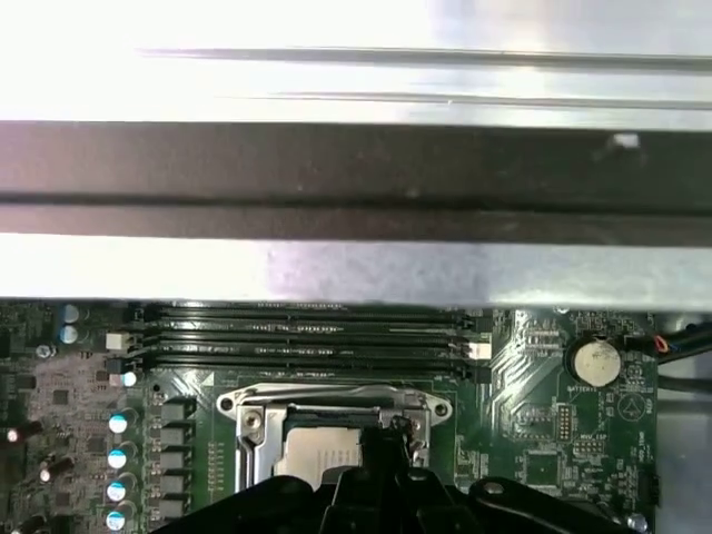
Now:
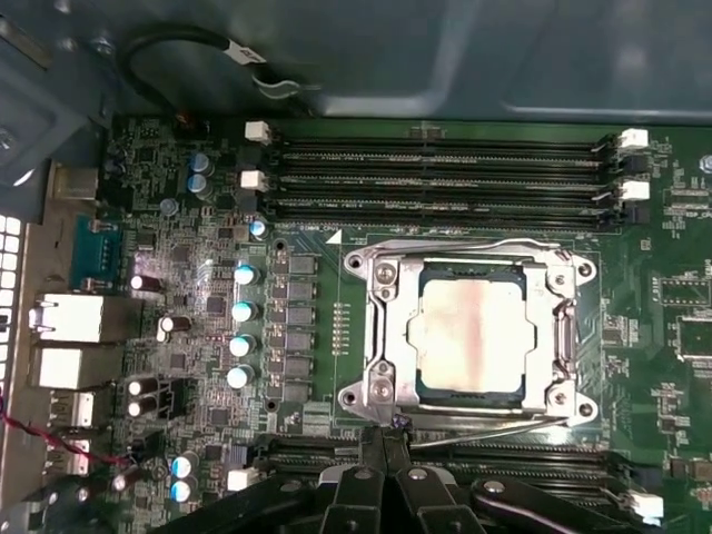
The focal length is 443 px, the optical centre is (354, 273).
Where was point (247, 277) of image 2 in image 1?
[121, 427]
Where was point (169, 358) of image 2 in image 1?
[54, 497]
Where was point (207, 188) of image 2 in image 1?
[80, 337]
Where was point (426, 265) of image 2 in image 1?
[291, 411]
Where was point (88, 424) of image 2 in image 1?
out of view
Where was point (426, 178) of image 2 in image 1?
[292, 325]
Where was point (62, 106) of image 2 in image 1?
out of view
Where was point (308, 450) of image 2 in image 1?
out of view
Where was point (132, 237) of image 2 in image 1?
[12, 380]
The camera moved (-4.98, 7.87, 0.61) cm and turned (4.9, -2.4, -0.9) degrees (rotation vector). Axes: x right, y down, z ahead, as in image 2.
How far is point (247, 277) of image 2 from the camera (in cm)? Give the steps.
Same point in image 1: (121, 427)
Lens distortion: small
With the camera's turn undone = (121, 427) rotated by (-4.9, 2.4, 0.9) degrees = (134, 463)
Shift in y = 463 - 277 = 186 px
Pixels from centre = 463 - 273 = 190 px
Depth = (focal length · move down - pixels from centre · move ahead) / shift = (443 · 7.87 - 190 · 0.61) / 186 = (3486.41 - 115.9) / 186 = 3370.51 / 186 = 18.1 cm
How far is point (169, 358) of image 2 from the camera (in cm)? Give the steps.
Same point in image 1: (54, 497)
Lens distortion: small
With the camera's turn undone = (54, 497) rotated by (-4.9, 2.4, 0.9) degrees = (63, 535)
Shift in y = 535 - 358 = 177 px
Pixels from centre = 535 - 273 = 262 px
Depth = (focal length · move down - pixels from centre · move ahead) / shift = (443 · 7.87 - 262 · 0.61) / 177 = (3486.41 - 159.82) / 177 = 3326.59 / 177 = 18.8 cm
